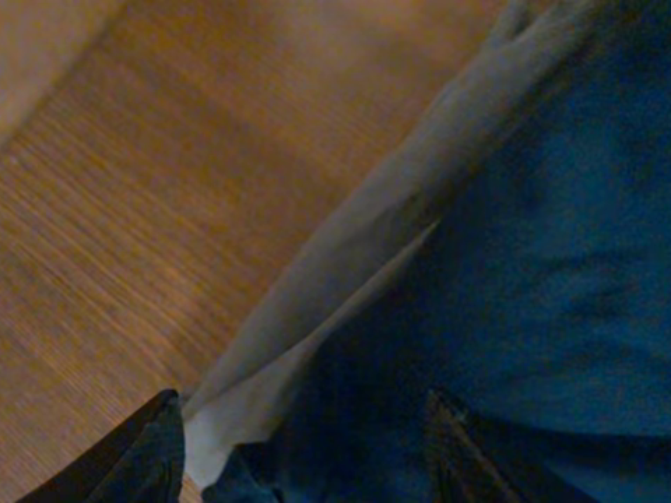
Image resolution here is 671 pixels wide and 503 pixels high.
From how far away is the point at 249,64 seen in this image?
208mm

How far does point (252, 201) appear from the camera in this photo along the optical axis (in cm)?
19.4

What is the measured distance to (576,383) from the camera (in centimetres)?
16.7

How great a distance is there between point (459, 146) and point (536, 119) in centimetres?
3.3

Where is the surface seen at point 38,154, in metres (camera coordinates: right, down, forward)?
(-0.141, -0.046, 0.205)

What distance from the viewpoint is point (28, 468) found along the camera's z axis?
0.578 ft

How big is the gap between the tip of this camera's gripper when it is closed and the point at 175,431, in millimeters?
26

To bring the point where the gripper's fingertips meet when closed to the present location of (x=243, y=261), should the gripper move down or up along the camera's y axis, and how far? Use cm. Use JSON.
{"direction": "up", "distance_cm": 2.9}

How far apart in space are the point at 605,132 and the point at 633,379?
0.308 ft

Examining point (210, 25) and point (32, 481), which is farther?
point (210, 25)

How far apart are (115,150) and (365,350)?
5.68 inches

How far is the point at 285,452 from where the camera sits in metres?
0.16

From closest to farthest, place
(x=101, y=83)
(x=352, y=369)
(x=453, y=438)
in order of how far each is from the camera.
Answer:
1. (x=453, y=438)
2. (x=352, y=369)
3. (x=101, y=83)

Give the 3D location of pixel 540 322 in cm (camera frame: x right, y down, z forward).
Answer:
(7.5, 2.6, 17.1)

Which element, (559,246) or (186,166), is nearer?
(559,246)

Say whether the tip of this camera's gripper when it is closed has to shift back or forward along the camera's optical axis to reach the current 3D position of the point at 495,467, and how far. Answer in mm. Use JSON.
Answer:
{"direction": "back", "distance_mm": 31}

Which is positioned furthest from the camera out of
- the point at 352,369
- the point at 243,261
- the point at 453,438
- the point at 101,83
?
the point at 101,83

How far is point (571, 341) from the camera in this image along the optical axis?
0.17 meters

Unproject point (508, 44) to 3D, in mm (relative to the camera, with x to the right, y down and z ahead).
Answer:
(71, -85, 190)

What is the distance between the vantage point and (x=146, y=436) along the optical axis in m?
0.07

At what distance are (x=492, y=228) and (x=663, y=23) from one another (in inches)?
4.30

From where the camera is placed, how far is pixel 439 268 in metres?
0.18

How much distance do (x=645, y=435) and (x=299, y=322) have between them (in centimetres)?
12.5

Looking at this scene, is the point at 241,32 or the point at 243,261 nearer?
the point at 243,261

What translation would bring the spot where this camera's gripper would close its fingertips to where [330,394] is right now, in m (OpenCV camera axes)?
(0.005, 0.018, 0.071)

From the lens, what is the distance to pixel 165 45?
0.21 m

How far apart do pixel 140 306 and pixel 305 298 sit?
73 millimetres
